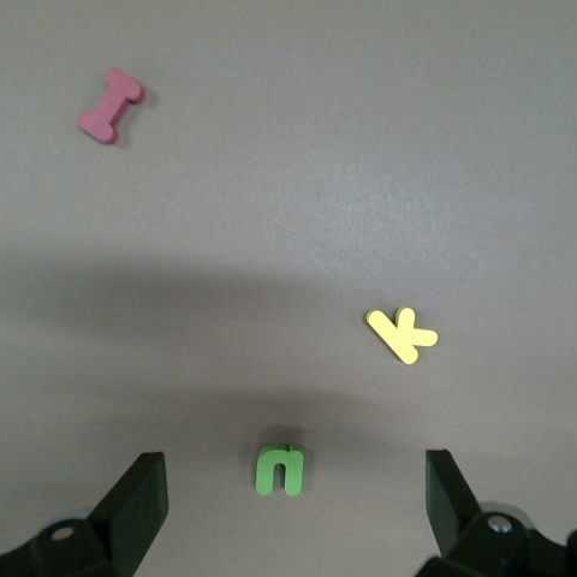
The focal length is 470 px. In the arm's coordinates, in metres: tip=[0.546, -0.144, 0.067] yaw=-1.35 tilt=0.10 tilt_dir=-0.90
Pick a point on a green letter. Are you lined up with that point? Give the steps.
Green letter: at (289, 456)
Going straight down, the gripper lands at: (291, 397)
Offset right in the picture ≈ -0.002 m
Offset up in the picture ≈ -0.028 m
Picture right, in the arm's axes = (cos(yaw), sin(yaw)) = (cos(-1.35), sin(-1.35)) = (0.219, -0.976)
Picture up, in the arm's axes = (-sin(yaw), cos(yaw)) = (0.976, 0.219)
Move = offset right * picture right + offset up * picture up = -0.002 * (0.219, -0.976) + (-0.028) * (0.976, 0.219) = (-0.028, -0.004) m
Goal = tip + move = (0.546, -0.144) + (-0.028, -0.004) = (0.518, -0.148) m
Length of the move = sqrt((-0.028)^2 + (-0.004)^2) = 0.028 m
Lined up (within 0.02 m)? 0.028 >= 0.02, so no
